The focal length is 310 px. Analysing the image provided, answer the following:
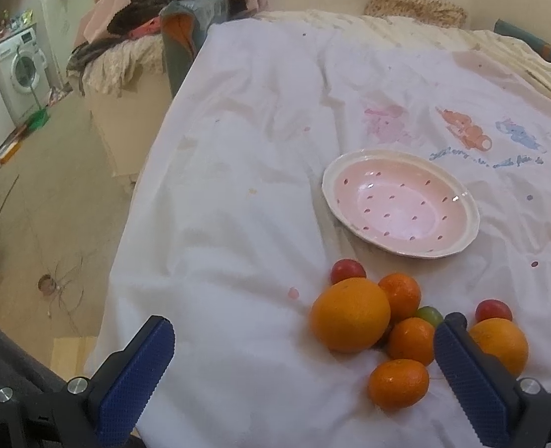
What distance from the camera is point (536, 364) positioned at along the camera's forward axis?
180 millimetres

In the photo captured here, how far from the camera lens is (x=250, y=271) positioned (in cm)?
27.1

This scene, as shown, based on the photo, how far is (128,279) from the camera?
29.5 centimetres

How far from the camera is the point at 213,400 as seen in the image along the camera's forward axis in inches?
7.63

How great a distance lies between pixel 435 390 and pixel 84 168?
158.4 cm

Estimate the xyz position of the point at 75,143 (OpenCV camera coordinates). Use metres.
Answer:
(-1.188, -0.479, 1.490)

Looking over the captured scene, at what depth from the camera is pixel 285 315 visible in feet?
0.81

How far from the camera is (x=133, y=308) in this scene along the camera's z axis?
260 millimetres

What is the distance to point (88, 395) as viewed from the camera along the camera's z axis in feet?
0.20

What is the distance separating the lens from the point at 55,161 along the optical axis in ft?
4.57

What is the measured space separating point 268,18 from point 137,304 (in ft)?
3.32

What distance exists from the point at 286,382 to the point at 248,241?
137mm

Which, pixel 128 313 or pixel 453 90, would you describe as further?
pixel 453 90

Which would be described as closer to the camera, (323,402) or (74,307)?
(323,402)

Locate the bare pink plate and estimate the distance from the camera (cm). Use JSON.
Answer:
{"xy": [401, 204], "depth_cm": 36.6}

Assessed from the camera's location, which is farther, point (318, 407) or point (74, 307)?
point (74, 307)

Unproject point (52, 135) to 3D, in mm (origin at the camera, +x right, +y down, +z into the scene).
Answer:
(-1557, -612, 1641)

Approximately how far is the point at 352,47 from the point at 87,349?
3.381ft
